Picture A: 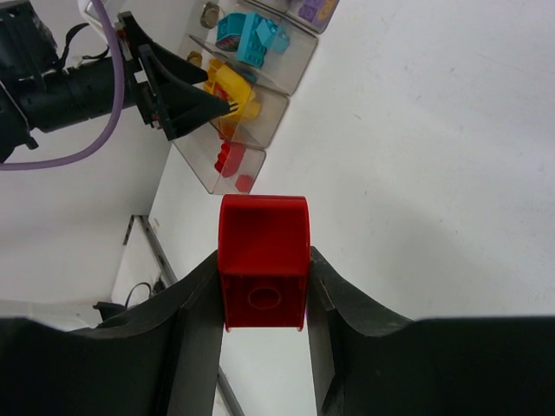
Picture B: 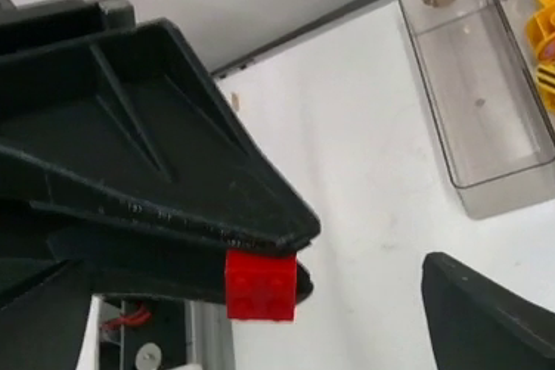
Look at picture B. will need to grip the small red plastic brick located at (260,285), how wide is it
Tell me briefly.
Just about 0.016 m.
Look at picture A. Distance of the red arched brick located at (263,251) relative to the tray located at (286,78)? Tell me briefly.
~0.364 m
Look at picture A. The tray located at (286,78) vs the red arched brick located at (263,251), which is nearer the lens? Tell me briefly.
The red arched brick, it seems.
